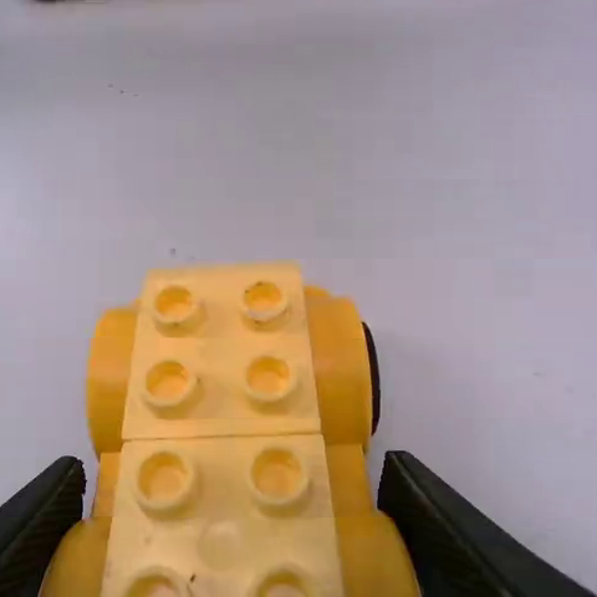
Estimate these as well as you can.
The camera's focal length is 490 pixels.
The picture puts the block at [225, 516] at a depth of 0.07 m.
